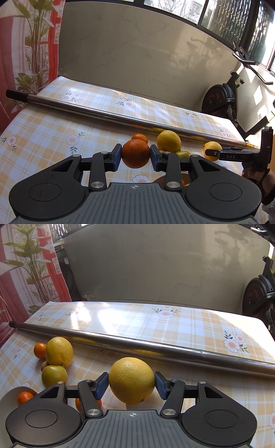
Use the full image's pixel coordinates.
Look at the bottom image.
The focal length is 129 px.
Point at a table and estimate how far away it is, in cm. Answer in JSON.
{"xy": [197, 327], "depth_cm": 25.2}
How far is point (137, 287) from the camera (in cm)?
130.2
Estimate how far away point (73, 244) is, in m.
1.099
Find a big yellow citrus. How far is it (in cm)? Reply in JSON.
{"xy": [131, 380], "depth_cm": 11.6}
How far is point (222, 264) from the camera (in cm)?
76.8
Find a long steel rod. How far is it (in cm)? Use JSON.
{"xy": [137, 344], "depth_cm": 20.1}
